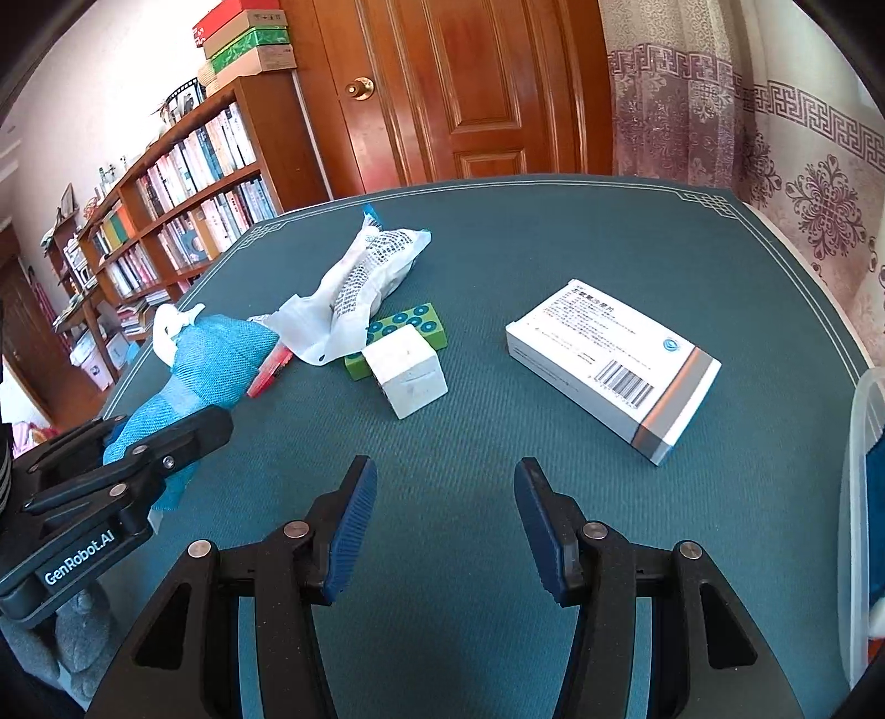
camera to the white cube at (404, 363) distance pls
Around 15.7 centimetres.

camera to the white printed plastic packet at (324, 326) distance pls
Around 21.2 centimetres.

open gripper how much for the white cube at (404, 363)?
Around 3.0 centimetres.

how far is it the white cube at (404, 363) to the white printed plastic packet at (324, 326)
Around 8.5 centimetres.

